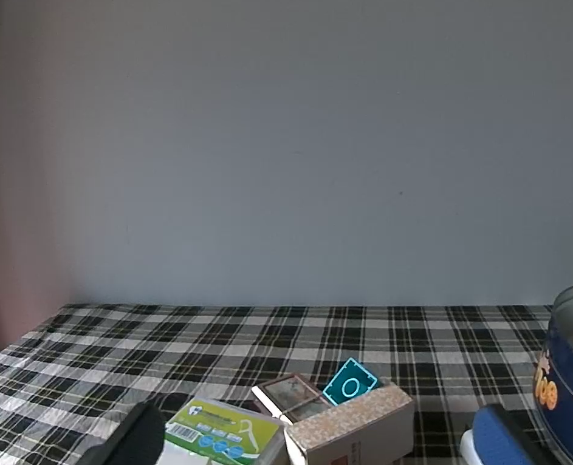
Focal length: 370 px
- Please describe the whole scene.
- A black and white checked cloth covers a flat surface in front of a plain grey wall. Near the front are a green-labelled box, a speckled beige box, a small teal square item and a flat case with a pinkish frame. Part of a dark blue container shows at the right edge, and dark, blurry gripper tips appear at the lower left and lower right.
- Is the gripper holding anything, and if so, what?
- Nothing that can be seen.
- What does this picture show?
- It shows a few small boxes and other items grouped on a checked cloth in front of a plain grey wall.
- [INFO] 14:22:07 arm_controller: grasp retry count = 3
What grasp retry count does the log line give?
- 3
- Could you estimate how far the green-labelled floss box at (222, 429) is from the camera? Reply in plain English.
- From the viewpoint of this photo, the green-labelled floss box at (222, 429) is 20 centimeters away.
